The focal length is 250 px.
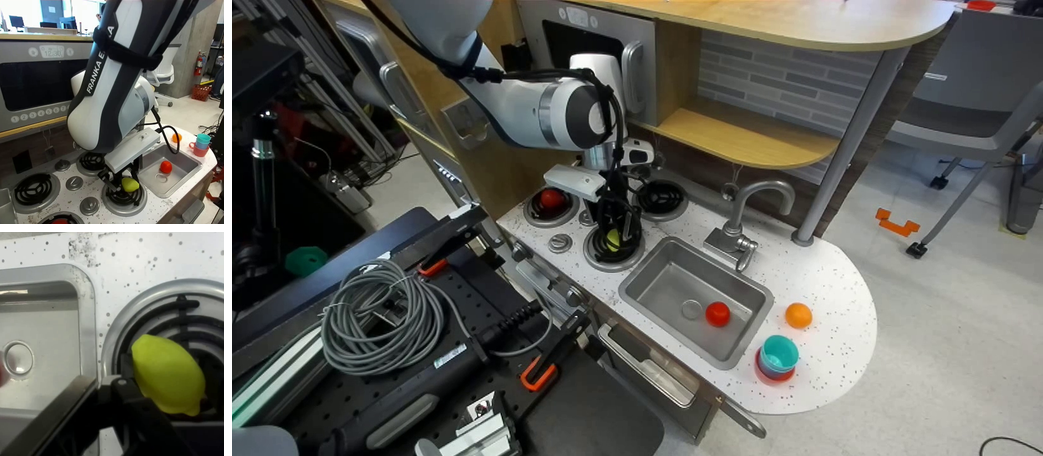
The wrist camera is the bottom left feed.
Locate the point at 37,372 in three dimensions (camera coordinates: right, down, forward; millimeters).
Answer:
(-89, 35, 305)

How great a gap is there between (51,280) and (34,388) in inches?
5.95

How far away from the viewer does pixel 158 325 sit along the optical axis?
6.90 inches

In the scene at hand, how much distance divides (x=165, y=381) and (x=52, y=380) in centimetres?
18.5

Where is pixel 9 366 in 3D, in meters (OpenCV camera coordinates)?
(-0.129, 0.029, 0.318)

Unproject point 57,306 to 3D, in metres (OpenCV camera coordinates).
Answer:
(-0.062, -0.043, 0.286)

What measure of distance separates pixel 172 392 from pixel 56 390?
0.610ft

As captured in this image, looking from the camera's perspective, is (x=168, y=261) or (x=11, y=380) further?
(x=11, y=380)

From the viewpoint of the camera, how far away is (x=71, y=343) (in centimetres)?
28.4

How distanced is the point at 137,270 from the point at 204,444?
0.463ft

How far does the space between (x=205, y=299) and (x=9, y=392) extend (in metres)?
0.263

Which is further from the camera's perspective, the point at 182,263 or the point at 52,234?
the point at 52,234

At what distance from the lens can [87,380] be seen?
12.2 centimetres

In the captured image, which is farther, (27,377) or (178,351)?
(27,377)

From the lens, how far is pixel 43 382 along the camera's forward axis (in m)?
0.303

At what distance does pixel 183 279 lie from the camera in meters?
0.175

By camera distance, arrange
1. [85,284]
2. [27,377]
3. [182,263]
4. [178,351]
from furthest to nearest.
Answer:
[27,377] > [85,284] > [182,263] > [178,351]

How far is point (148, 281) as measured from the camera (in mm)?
187

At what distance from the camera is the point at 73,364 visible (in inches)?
11.23

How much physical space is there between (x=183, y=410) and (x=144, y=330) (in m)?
0.065

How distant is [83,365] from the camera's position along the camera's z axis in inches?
8.10

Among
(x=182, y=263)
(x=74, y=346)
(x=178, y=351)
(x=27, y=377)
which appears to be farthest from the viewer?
(x=27, y=377)

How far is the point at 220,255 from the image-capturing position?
0.170 metres
